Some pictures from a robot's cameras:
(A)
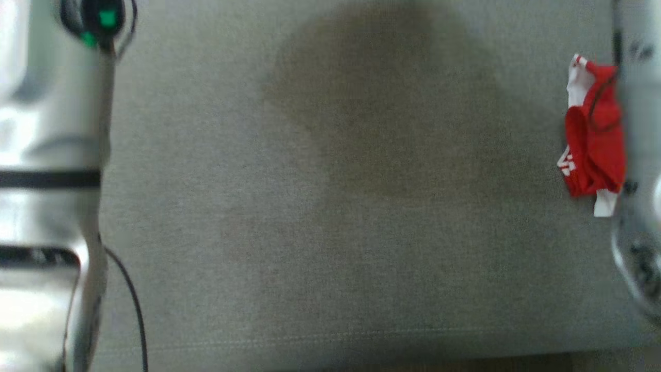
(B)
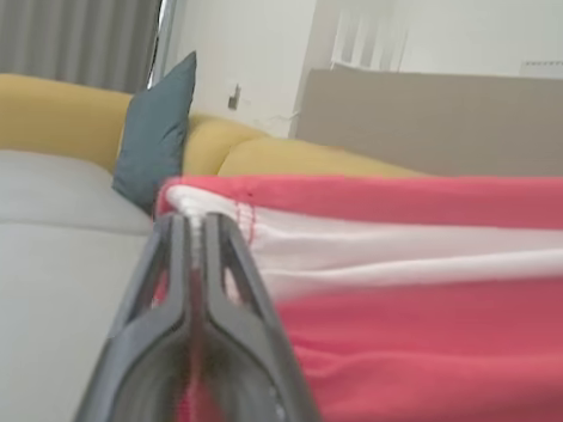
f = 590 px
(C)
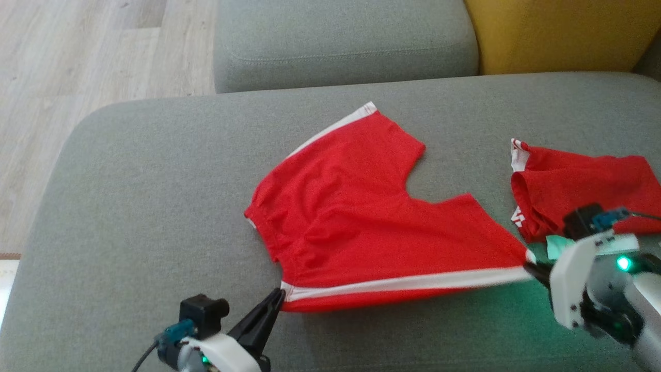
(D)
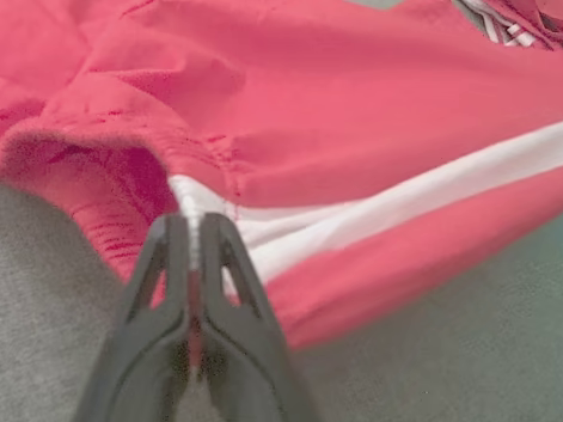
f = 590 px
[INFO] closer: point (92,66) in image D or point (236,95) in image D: point (92,66) in image D
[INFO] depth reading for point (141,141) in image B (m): 1.83
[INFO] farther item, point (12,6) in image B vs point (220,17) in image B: point (12,6) in image B
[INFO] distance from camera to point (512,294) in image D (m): 0.27
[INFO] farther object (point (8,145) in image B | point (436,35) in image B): point (8,145) in image B
